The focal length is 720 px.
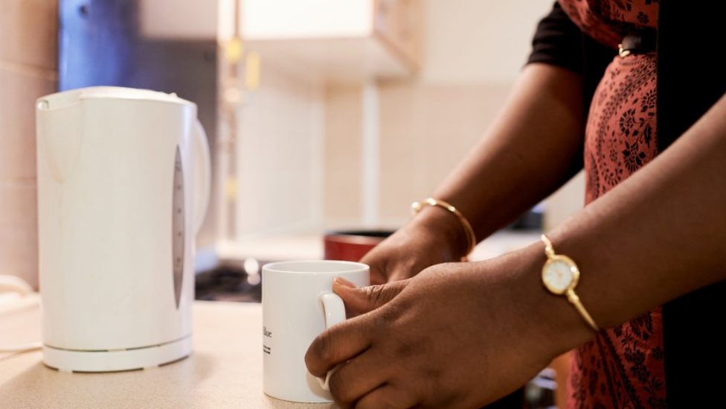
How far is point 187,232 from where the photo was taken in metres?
0.69

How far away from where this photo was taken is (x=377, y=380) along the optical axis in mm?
465

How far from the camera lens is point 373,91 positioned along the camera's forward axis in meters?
3.18

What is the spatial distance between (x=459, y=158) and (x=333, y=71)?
2.27ft

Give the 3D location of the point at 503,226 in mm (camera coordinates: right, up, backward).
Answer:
(169, -26, -861)

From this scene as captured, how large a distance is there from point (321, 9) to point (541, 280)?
5.91 feet

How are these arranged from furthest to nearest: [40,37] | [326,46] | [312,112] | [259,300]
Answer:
[312,112], [326,46], [259,300], [40,37]

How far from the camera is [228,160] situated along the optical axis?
221 cm

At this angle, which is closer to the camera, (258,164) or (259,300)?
(259,300)

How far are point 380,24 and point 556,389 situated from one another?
118cm

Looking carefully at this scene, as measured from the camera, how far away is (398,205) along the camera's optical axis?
3.23 meters

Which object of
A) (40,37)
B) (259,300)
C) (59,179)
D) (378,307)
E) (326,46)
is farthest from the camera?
(326,46)

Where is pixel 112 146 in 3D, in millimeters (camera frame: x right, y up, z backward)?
(-213, 49, -611)

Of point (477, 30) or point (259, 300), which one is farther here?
point (477, 30)

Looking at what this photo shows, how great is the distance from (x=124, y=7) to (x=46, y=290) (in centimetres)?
67

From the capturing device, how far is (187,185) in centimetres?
68

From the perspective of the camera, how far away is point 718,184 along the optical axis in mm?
421

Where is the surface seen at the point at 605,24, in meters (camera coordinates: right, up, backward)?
(0.24, 0.18, -0.70)

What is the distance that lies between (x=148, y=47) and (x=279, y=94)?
1.39 meters

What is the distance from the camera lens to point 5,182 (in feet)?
2.98

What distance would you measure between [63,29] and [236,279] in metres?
0.92

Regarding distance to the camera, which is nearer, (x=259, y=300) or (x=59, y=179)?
(x=59, y=179)

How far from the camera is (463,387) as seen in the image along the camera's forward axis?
45cm
